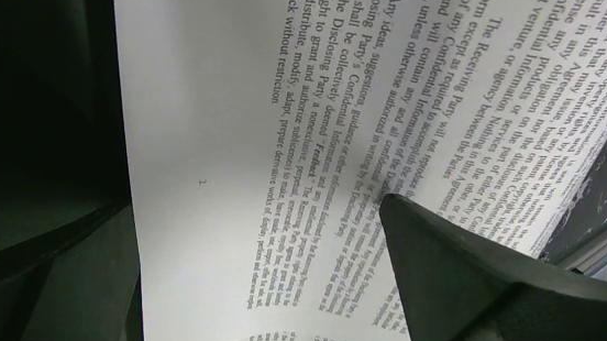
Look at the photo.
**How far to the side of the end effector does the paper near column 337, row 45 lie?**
Estimate: 2 cm right.

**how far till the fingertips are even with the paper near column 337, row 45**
Around 2 cm forward.

